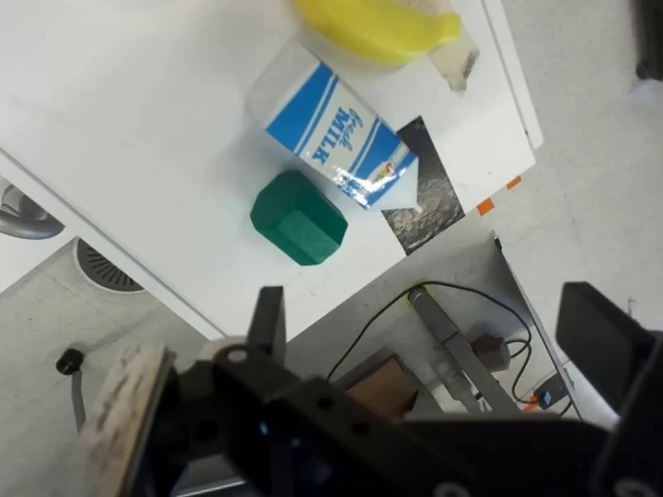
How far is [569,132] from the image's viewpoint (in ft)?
4.458

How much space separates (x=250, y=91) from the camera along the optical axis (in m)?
0.256

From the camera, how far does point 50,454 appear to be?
4.787 feet

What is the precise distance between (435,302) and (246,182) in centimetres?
131.5

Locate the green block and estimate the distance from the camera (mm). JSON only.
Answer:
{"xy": [298, 219], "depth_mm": 257}

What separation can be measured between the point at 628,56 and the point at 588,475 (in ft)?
4.878

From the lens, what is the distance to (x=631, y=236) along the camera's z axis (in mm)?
1675

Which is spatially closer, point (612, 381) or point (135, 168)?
point (612, 381)

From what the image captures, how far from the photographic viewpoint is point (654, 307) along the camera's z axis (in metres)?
1.944

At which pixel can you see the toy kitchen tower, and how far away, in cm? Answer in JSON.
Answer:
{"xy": [119, 137], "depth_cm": 24.9}

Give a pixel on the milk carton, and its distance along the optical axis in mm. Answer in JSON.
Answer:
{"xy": [340, 134], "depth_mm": 231}

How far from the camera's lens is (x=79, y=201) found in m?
0.260

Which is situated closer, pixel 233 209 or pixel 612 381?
pixel 612 381

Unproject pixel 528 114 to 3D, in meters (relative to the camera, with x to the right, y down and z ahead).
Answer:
(0.123, -0.084, 0.317)

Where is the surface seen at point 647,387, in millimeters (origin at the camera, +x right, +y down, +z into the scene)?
(59, 26, 94)

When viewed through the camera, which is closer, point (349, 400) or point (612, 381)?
point (349, 400)

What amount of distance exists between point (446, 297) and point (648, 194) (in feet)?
2.337

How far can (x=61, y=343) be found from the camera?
4.194 ft

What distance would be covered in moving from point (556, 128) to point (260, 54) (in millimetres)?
1281

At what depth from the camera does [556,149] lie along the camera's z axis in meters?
1.380
